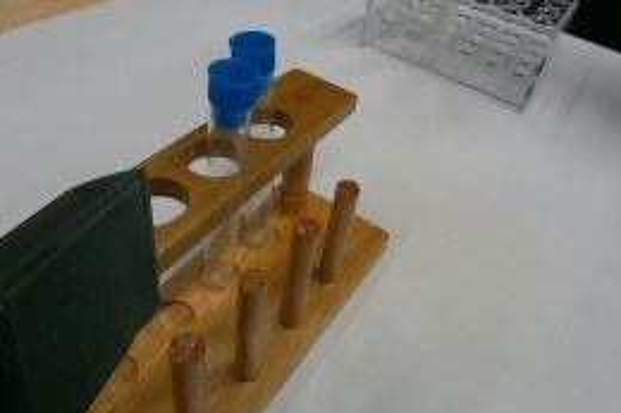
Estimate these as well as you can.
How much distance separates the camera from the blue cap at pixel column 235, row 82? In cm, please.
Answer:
17.1 cm.
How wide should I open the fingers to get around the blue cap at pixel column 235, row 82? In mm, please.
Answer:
16 mm.
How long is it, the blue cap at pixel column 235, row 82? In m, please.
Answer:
0.022 m.
